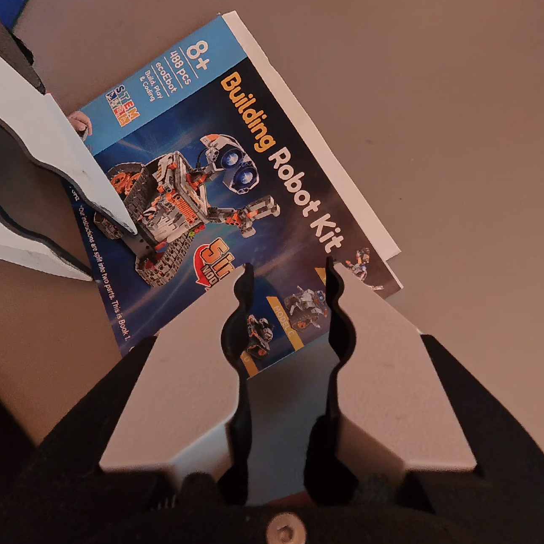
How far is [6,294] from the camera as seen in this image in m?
0.199

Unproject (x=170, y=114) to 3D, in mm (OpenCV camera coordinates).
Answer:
(-56, -86, 202)

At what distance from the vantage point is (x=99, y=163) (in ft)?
0.674

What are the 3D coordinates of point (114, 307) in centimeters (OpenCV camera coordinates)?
(-8.0, 2.0, 18.0)

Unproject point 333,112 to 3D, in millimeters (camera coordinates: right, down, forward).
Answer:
(32, -80, 181)

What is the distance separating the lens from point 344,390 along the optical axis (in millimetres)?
74

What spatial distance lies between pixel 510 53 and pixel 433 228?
9.5 cm

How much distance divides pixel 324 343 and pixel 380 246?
52mm

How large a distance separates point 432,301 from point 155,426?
0.401 feet

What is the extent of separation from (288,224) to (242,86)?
0.085 m

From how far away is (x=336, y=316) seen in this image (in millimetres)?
102

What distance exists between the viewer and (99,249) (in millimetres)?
191

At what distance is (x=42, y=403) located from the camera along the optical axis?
0.176 meters

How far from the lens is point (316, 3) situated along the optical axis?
201 mm

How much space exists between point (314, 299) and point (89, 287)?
0.399 ft

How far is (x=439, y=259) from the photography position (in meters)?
0.148

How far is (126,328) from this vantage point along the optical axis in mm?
175

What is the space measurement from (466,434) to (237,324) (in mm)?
64
